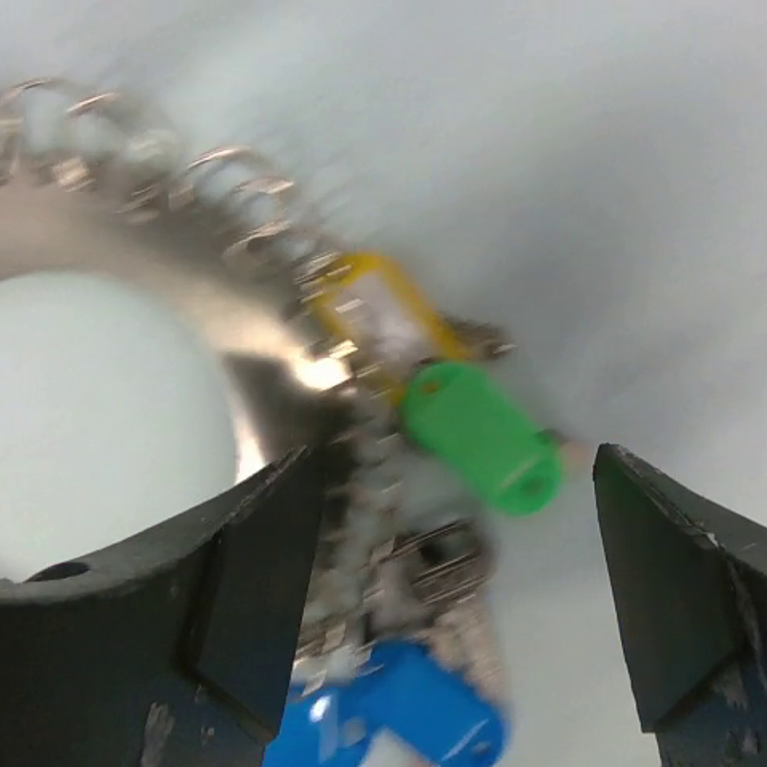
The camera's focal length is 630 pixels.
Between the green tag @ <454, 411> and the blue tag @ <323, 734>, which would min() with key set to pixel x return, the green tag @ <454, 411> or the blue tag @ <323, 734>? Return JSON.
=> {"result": "the blue tag"}
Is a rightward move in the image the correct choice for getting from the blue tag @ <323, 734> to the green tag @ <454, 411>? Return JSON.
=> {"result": "yes"}
